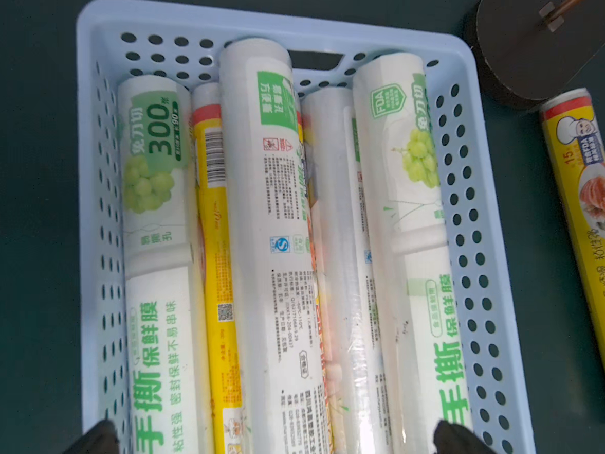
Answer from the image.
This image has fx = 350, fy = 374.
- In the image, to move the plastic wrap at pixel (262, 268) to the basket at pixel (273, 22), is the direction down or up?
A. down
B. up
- B. up
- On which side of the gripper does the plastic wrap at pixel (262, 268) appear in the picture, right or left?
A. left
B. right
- A. left
